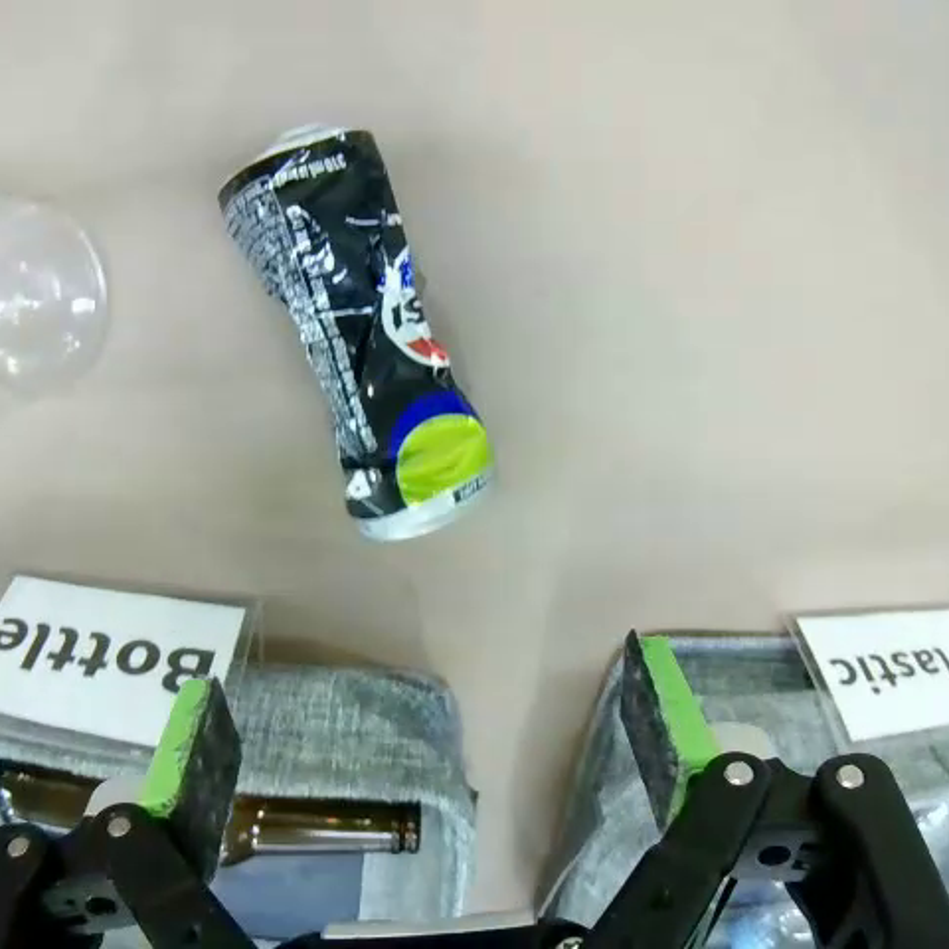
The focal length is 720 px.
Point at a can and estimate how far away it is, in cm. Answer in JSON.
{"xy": [364, 335], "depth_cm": 21.8}
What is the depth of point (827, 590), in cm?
29.9
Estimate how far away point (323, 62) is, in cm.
23.8
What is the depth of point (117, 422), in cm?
27.7
